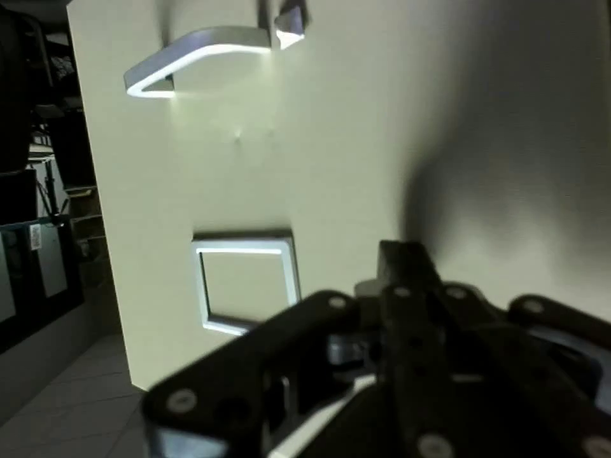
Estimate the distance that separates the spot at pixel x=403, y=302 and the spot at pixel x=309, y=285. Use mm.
The distance is about 148 millimetres.
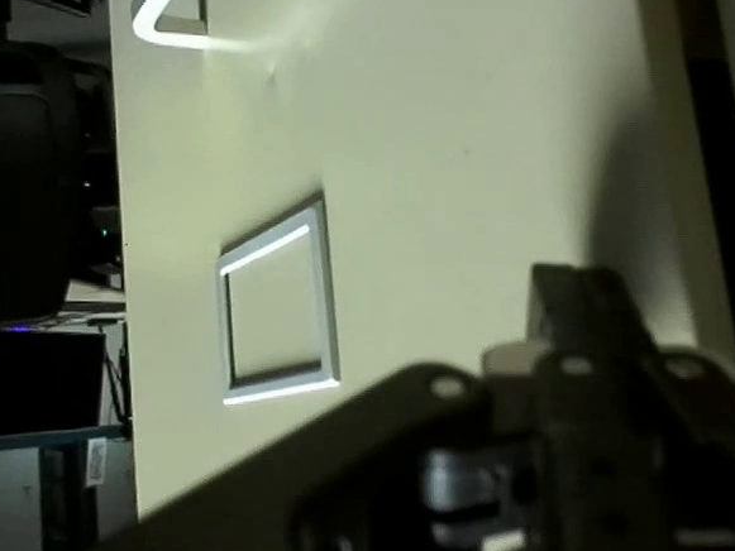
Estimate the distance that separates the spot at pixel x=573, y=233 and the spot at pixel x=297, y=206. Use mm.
The distance is about 120 millimetres.
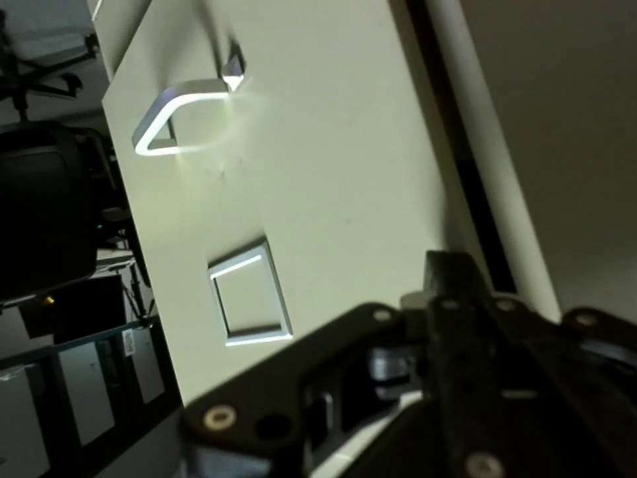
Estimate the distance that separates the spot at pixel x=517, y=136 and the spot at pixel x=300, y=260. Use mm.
The distance is about 122 millimetres.
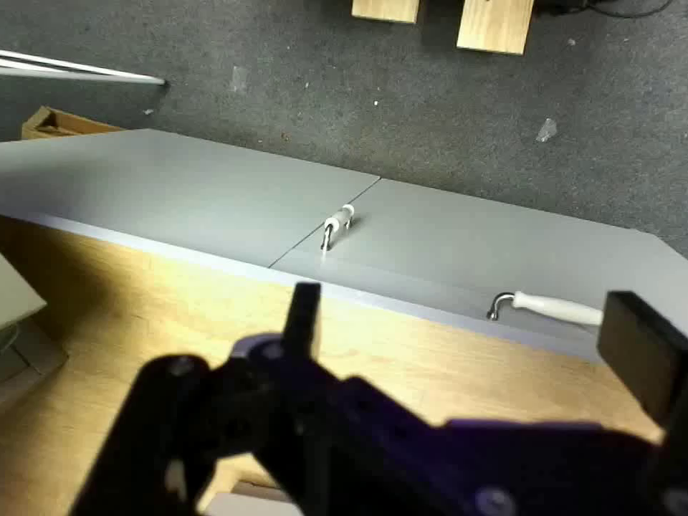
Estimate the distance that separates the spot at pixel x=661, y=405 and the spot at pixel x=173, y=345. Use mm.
The distance is about 422 millimetres.
